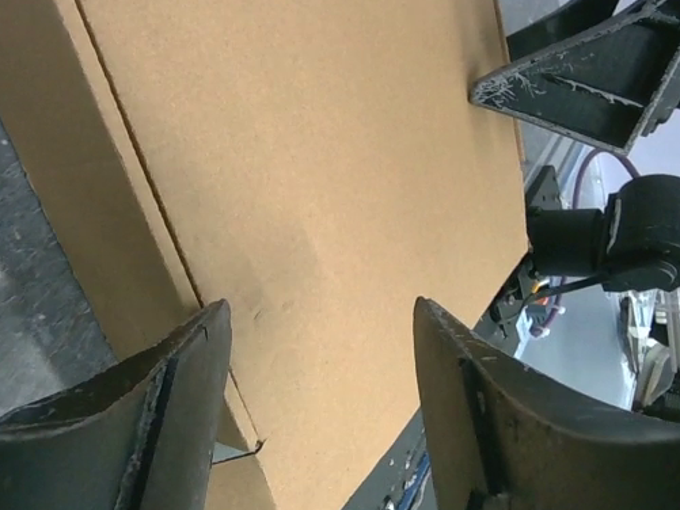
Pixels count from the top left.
[request] Estimate depth: point (481, 326). Answer in a sentence.
[reply] Point (481, 326) sits about 17.0in away.
[request] am i right that point (209, 464) is further from camera than point (228, 438)
[reply] No
[request] How far does point (265, 124) lie from the point of view of this shot? Tell me briefly.
[reply] Roughly 6.5in.
[request] Which has the larger depth value, point (407, 56) or point (530, 143)? Answer in a sentence.
[reply] That would be point (530, 143).
[request] Is it more than 30in from the camera to point (493, 117)?
[reply] No
[request] Please determine how far apart point (530, 143) and point (493, 117) are. Answer in a sentence.
[reply] My estimate is 9.8in.
